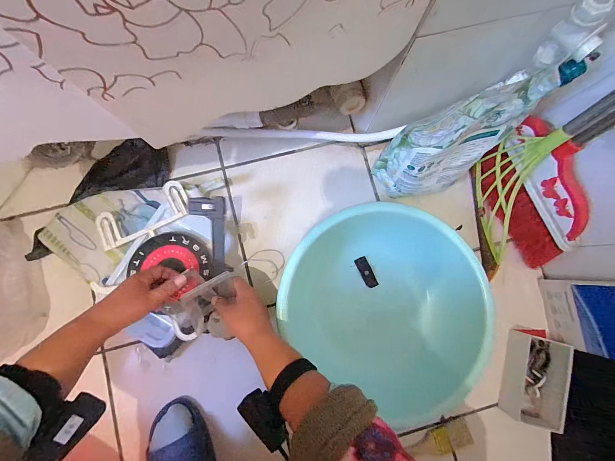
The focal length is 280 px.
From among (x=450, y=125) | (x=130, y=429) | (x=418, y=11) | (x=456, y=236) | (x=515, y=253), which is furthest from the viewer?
(x=515, y=253)

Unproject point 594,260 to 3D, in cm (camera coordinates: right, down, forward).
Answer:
(61.1, 6.4, 59.3)

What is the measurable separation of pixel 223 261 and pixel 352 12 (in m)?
0.399

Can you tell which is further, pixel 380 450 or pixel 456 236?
pixel 456 236

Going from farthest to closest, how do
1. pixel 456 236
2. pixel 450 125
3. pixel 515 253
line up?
1. pixel 515 253
2. pixel 456 236
3. pixel 450 125

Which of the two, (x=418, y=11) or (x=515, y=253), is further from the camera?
(x=515, y=253)

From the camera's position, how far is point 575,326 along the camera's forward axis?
54.2cm

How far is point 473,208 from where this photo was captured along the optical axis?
619mm

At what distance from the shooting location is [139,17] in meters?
0.157

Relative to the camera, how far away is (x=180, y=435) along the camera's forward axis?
52.1 cm

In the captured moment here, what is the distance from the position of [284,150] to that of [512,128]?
0.416 meters

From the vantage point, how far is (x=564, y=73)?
1.208 ft

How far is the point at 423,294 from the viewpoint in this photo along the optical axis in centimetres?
56.8

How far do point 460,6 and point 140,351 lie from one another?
823 millimetres

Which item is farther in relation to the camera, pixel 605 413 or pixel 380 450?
pixel 605 413

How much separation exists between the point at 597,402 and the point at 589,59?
23.47 inches

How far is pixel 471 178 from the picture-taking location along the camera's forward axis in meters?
0.617

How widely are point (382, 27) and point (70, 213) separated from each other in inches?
25.23

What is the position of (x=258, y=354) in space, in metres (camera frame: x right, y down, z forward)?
(-0.069, 0.174, 0.392)

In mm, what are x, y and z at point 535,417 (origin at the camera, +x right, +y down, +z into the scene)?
(459, 377, 563)

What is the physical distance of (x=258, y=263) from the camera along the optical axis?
1.910ft

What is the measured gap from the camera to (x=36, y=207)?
0.595 m

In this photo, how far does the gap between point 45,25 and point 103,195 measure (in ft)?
1.638
